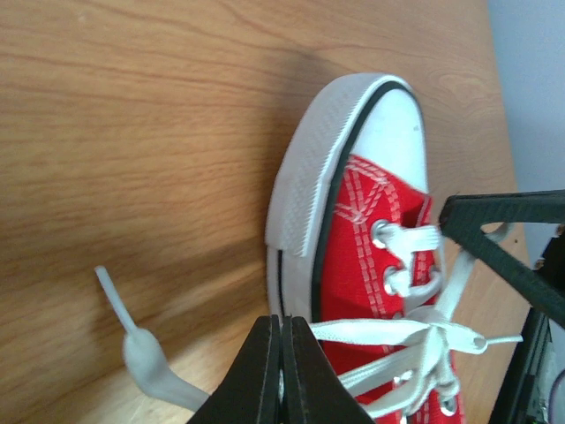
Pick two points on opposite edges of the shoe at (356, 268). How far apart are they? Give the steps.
True size ≈ 7.8 cm
Edge pixels: (270, 306), (440, 233)
Apparent size = √((440 − 270)² + (306 − 233)²) = 185 px
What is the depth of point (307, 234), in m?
0.118
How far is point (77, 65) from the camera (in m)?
0.095
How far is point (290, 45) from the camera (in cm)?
16.4
